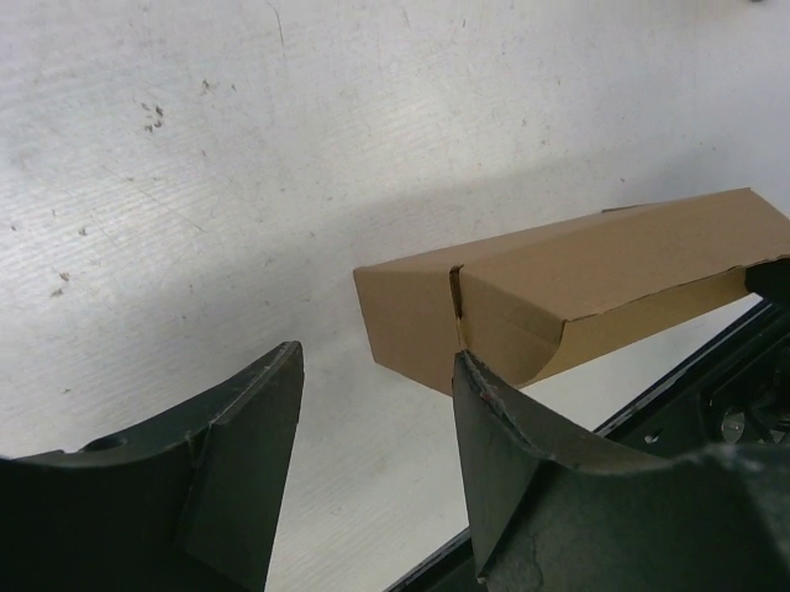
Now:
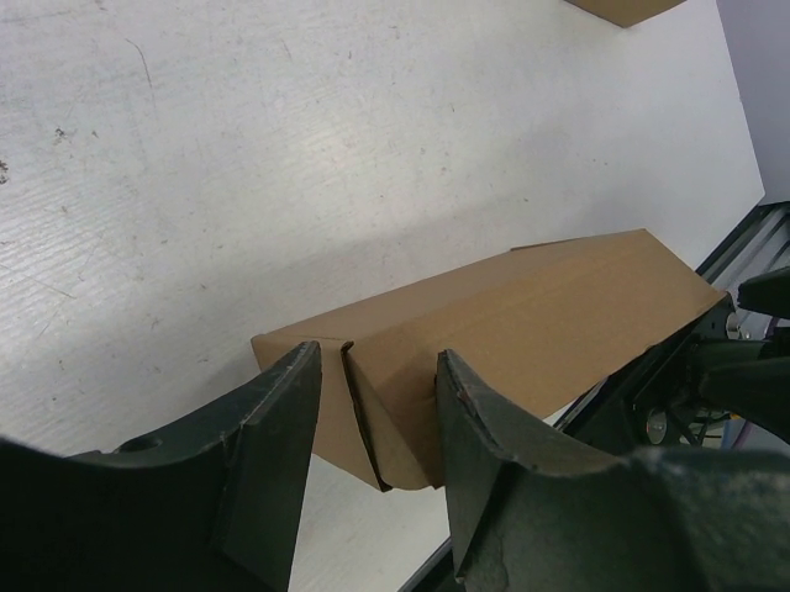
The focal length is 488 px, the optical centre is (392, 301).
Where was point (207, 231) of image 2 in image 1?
[320, 183]
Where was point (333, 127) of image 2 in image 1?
[441, 94]
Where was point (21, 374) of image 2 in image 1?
[160, 292]
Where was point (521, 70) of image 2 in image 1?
[634, 46]
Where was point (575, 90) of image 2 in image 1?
[690, 69]
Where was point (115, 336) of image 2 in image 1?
[235, 269]
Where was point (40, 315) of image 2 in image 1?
[178, 243]
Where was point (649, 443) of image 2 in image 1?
[723, 441]
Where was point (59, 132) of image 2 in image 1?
[205, 84]
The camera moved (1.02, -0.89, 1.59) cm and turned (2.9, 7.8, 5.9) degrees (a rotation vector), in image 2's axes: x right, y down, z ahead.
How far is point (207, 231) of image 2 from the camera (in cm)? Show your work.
Match in image 1: (320, 183)
Lens distortion: small
Corrected for the turn = (320, 183) rotated by (-2.9, -7.8, -5.9) degrees = (241, 217)
Parallax in x = 241 - 207 = 34 px
Pixels from centre = 241 - 392 = -151 px
Depth = (focal length × move right - pixels from centre × move ahead) / parallax = (488 × 1.02 - (-151) × 1.59) / 34 = (497.76 - (-240.09)) / 34 = 737.85 / 34 = 21.7 cm
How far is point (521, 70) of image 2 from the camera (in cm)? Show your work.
Match in image 1: (634, 46)
Lens distortion: small
Corrected for the turn = (634, 46) rotated by (-2.9, -7.8, -5.9) degrees = (528, 70)
Parallax in x = 528 - 521 = 7 px, too small to triangulate
Estimated depth ≈ 32.7 cm
